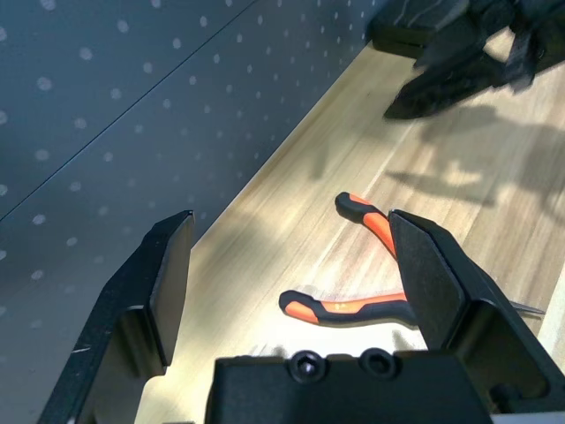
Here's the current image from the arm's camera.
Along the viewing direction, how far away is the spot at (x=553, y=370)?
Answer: 6.6 centimeters
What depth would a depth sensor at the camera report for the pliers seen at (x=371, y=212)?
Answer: 27.1 centimeters
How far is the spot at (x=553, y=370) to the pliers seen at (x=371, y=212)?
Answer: 20.7 centimeters
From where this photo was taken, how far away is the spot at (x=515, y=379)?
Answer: 7.3 centimeters
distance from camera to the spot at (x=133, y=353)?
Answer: 7.9 centimeters
